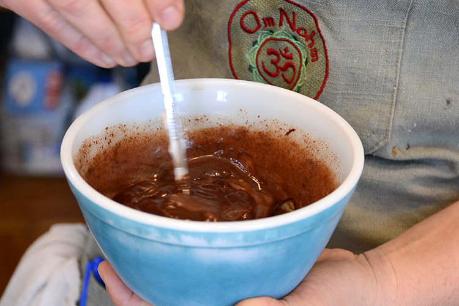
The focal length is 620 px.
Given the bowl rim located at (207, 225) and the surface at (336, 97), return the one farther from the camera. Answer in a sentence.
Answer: Of the pair the bowl rim located at (207, 225) and the surface at (336, 97), the one farther out is the surface at (336, 97).
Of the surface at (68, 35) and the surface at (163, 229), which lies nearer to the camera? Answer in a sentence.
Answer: From the camera's viewpoint, the closer of the surface at (68, 35) and the surface at (163, 229) is the surface at (163, 229).
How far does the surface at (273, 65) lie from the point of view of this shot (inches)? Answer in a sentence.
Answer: Looking through the camera, the surface at (273, 65) is about 20.9 inches away.
